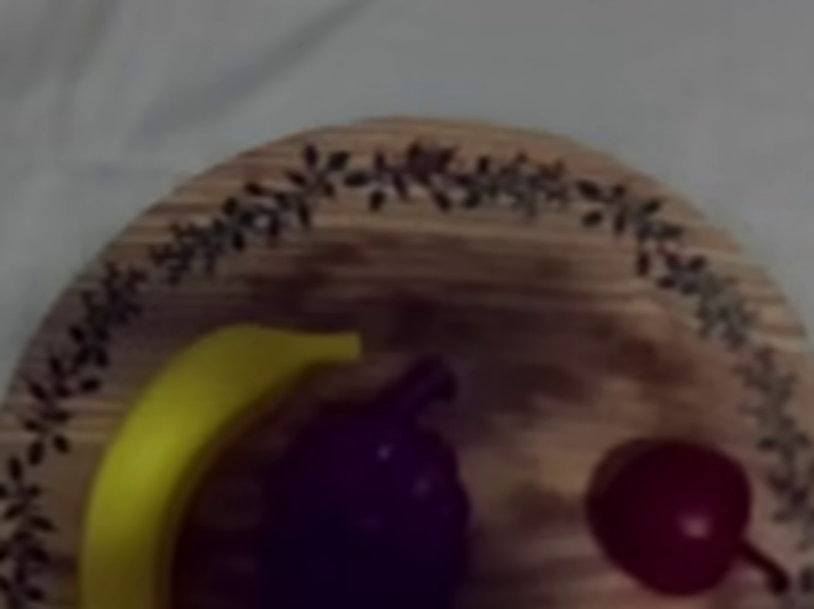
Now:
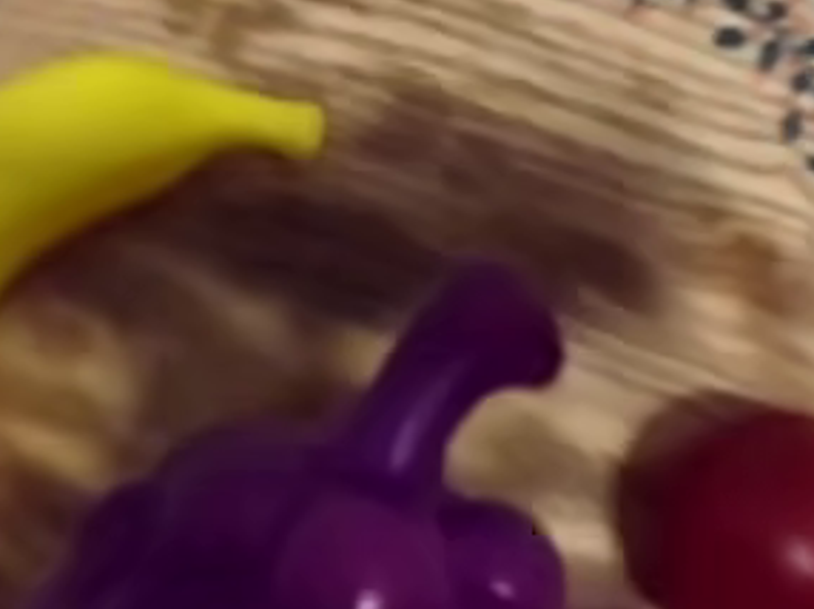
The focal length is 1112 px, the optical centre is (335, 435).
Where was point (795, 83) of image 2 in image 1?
[640, 235]
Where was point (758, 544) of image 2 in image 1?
[667, 523]
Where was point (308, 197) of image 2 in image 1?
[365, 385]
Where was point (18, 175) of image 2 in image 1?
[198, 418]
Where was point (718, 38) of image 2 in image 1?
[585, 220]
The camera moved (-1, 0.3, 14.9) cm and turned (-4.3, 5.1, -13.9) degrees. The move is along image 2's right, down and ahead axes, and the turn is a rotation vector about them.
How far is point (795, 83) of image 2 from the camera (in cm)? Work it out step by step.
In image 1: (640, 235)
Lens distortion: too large to triangulate
Estimated depth: about 20.9 cm
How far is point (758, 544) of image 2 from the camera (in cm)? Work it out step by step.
In image 1: (667, 523)
Lens distortion: too large to triangulate
Estimated depth: about 17.5 cm
